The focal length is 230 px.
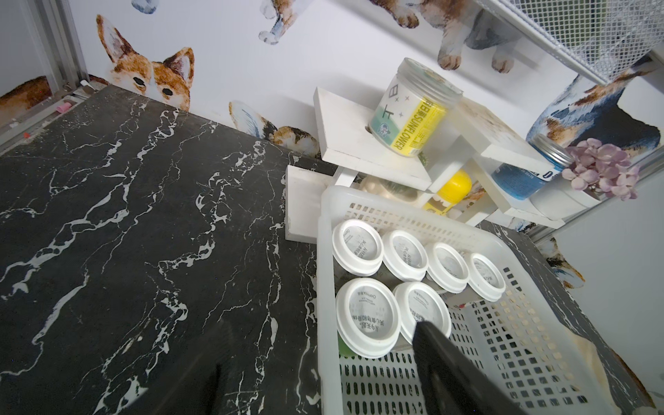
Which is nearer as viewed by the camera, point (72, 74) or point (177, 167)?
point (177, 167)

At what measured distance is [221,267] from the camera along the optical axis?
0.289 metres

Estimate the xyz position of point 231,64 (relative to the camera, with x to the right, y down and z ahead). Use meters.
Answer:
(-0.167, -0.232, 0.417)

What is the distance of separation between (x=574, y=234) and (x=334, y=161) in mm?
809

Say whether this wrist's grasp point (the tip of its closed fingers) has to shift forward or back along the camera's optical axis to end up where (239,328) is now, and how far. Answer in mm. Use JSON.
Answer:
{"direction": "forward", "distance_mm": 160}

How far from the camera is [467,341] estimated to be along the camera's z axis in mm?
356

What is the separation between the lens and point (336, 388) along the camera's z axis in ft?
0.542

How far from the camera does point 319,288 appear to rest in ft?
0.685

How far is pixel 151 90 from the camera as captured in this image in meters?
0.443

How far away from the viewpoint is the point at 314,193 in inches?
16.66

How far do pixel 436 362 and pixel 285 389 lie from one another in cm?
21.7

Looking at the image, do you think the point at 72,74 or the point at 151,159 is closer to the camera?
the point at 151,159

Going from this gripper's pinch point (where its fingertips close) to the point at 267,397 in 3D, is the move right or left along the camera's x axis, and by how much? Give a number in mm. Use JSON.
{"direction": "left", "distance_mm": 56}

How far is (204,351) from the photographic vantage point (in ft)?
0.254

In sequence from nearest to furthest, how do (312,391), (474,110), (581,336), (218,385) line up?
1. (218,385)
2. (312,391)
3. (474,110)
4. (581,336)

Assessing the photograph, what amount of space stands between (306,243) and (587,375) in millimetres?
381

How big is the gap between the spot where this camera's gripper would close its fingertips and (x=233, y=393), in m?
0.193

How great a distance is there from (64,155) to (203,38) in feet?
0.846

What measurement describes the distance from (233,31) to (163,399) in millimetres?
463

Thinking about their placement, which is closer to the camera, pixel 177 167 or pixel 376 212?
pixel 376 212

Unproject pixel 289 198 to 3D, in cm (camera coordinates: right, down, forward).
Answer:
(-5.9, -0.6, 39.1)

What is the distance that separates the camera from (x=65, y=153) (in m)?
0.301

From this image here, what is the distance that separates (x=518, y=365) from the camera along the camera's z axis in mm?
330

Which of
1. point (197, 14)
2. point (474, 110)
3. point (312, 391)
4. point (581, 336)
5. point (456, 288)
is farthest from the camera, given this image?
point (581, 336)

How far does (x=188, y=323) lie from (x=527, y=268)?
74.8 centimetres

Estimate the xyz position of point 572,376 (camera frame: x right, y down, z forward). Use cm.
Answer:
(31.1, 20.4, 29.1)

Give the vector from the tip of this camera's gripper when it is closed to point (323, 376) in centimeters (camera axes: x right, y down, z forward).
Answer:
(-0.1, 6.7, 7.1)
